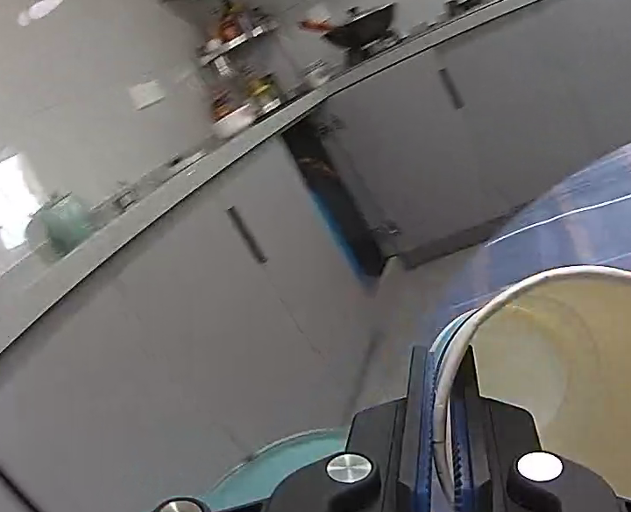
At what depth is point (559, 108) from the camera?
5.407 ft

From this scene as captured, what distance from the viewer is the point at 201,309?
1.044 meters

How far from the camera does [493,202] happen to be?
6.163ft

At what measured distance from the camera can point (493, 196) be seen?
1.870 meters

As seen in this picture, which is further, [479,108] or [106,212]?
[479,108]

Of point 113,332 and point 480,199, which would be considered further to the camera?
point 480,199

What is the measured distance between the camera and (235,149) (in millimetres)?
1297

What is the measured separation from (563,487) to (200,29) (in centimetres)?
264.4

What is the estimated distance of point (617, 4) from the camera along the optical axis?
1.419 meters

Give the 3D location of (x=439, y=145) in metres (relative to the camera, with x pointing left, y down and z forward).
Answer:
(-0.431, -0.390, 1.842)

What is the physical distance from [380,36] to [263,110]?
0.614 metres

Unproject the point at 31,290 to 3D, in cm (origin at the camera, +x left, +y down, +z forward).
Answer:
(41.7, 5.2, 70.9)

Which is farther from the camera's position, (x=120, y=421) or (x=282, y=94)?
(x=282, y=94)

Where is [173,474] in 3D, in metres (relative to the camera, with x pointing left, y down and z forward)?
(0.251, 0.361, 0.834)

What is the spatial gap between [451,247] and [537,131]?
0.550 meters

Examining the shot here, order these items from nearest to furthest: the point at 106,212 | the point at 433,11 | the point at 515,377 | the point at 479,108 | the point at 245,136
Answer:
1. the point at 515,377
2. the point at 245,136
3. the point at 106,212
4. the point at 479,108
5. the point at 433,11

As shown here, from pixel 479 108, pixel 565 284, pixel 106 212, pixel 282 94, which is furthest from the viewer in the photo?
pixel 282 94

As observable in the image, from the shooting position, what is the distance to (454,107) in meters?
1.764

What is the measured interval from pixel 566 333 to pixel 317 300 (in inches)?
52.11

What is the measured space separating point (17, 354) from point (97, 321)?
16.9 centimetres

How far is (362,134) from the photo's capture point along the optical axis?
190.9cm

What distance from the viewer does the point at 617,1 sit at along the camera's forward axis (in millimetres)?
1413

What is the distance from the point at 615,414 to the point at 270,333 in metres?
1.121
